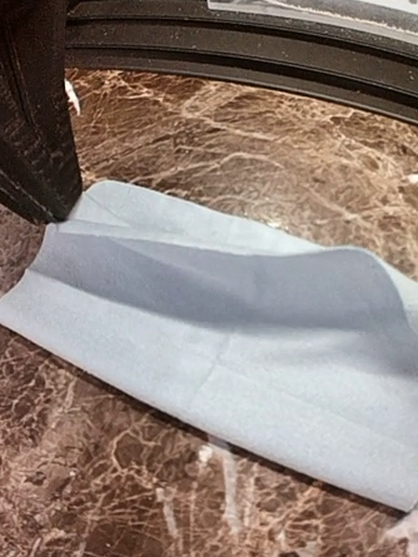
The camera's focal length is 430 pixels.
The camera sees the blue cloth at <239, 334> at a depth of 0.117 m.
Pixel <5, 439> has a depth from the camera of 0.116 m.
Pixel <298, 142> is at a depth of 0.148 m.
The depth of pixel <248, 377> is 0.111 m.
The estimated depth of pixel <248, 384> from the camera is 0.110 m.
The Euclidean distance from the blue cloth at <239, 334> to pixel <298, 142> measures 0.075 m.
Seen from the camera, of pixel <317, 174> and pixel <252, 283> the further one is pixel <317, 174>.
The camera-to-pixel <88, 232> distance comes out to 0.129 m.
